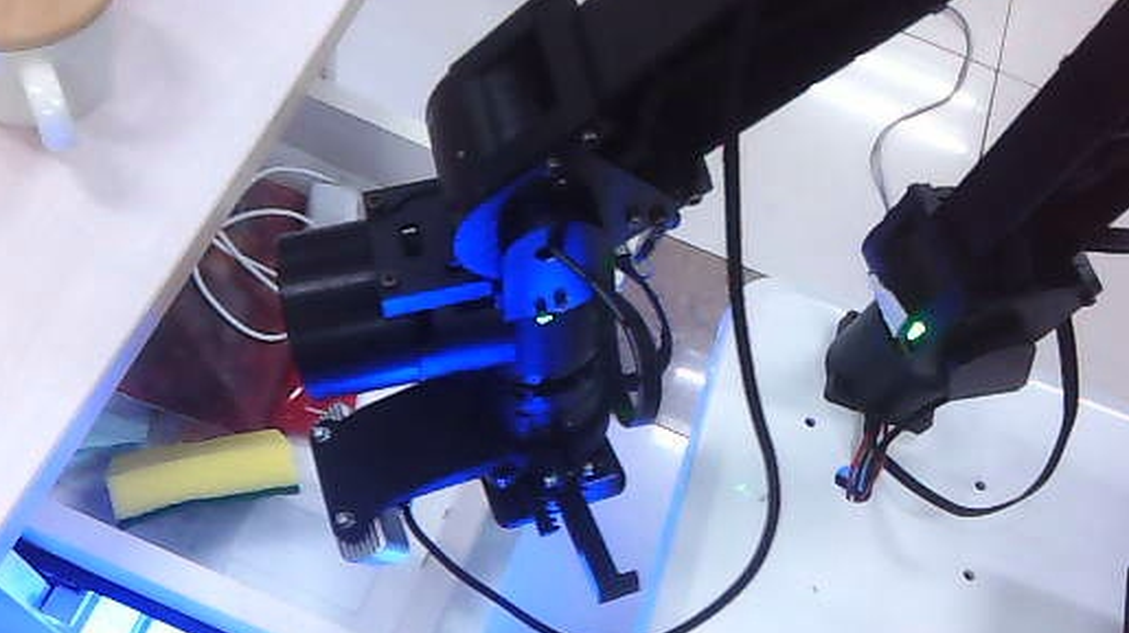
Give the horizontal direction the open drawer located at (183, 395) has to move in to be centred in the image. Right
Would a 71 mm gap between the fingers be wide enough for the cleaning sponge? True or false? True
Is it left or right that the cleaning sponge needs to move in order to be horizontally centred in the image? Right
